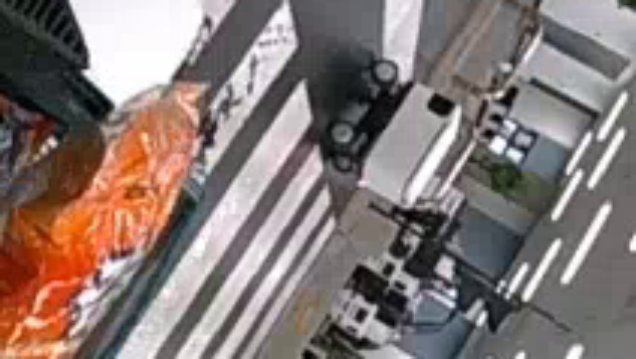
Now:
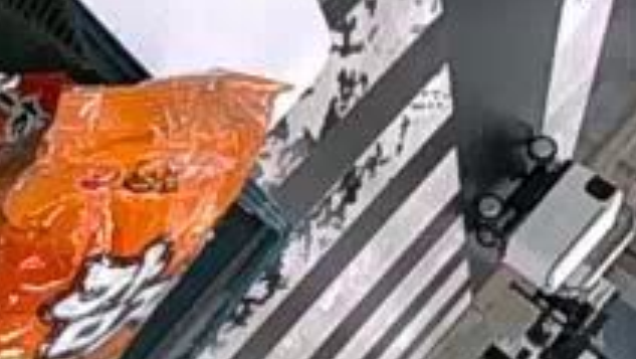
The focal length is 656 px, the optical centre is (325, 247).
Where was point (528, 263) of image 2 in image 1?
[384, 183]
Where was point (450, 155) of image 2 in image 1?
[299, 88]
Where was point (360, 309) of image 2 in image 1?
[232, 249]
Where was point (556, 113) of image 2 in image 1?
[393, 36]
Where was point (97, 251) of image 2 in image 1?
[109, 249]
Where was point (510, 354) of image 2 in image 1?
[377, 270]
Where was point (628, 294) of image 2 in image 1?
[475, 199]
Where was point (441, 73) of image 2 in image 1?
[282, 8]
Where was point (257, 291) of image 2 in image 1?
hidden
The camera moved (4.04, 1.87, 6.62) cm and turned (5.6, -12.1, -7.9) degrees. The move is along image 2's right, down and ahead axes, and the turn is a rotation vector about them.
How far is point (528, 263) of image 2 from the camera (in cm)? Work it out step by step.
Match in image 1: (384, 183)
Lens distortion: small
Corrected for the turn = (384, 183) rotated by (-5.6, 12.1, 7.9) degrees = (532, 265)
Disparity in x = 532 − 528 = 4 px, too small to triangulate
Estimated depth ≈ 415.4 cm
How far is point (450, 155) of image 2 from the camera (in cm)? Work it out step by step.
Match in image 1: (299, 88)
Lens distortion: small
Corrected for the turn = (299, 88) rotated by (-5.6, 12.1, 7.9) degrees = (455, 160)
Disparity in x = 455 − 450 = 5 px, too small to triangulate
Estimated depth ≈ 331.8 cm
